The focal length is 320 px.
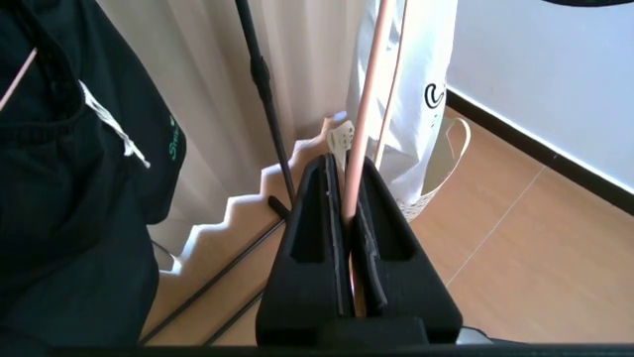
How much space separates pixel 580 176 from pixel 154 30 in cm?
160.2

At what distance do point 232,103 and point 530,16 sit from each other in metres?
1.05

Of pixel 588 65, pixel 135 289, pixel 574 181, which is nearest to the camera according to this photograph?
pixel 135 289

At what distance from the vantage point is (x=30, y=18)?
1.310 ft

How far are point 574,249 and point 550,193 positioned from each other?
0.24 m

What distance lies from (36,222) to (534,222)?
151.5 centimetres

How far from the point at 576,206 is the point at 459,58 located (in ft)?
2.56

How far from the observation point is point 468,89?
1.50 meters

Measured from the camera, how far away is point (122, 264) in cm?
55.5

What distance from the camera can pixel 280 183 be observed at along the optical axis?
57.45 inches

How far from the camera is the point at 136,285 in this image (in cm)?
58.5

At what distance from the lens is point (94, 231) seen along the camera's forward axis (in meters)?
0.47

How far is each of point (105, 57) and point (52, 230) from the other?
28.6 centimetres

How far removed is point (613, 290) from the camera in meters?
1.14

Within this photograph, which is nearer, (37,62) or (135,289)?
(37,62)

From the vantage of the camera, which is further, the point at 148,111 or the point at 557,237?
the point at 557,237

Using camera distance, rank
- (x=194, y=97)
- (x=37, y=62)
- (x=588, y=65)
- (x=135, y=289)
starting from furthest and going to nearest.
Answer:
(x=588, y=65) → (x=194, y=97) → (x=135, y=289) → (x=37, y=62)

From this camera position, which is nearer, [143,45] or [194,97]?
[143,45]

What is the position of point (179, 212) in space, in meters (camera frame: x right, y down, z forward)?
(-0.480, 0.126, 1.177)

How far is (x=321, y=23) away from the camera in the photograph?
1.08 metres

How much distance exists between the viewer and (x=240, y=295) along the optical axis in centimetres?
122.2

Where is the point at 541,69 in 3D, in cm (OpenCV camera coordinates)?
(84.5, -39.9, 120.2)

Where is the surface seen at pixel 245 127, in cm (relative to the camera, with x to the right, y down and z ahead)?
(-23.5, -17.4, 113.0)
